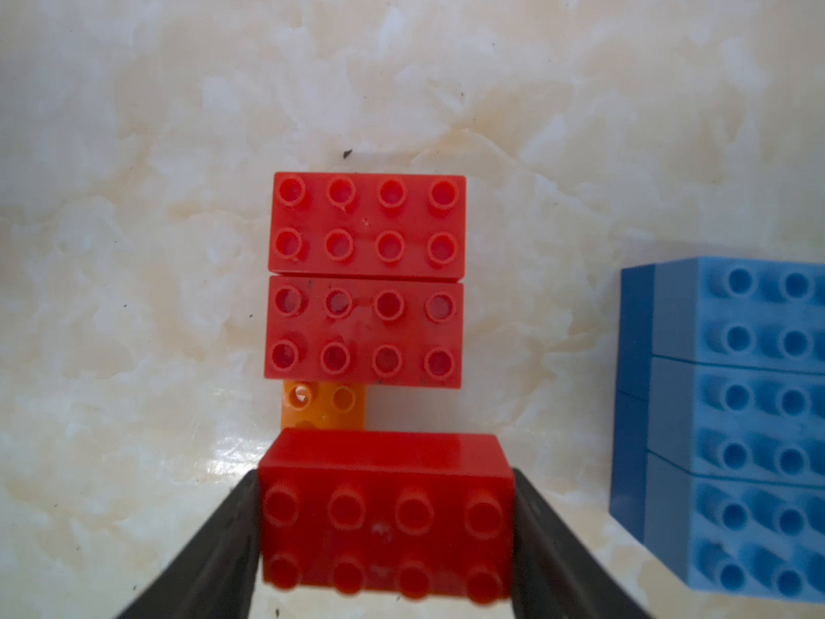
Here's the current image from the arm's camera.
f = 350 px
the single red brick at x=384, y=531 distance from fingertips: 1.4 cm
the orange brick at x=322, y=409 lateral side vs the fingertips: Left
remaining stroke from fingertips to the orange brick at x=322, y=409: 3.3 cm
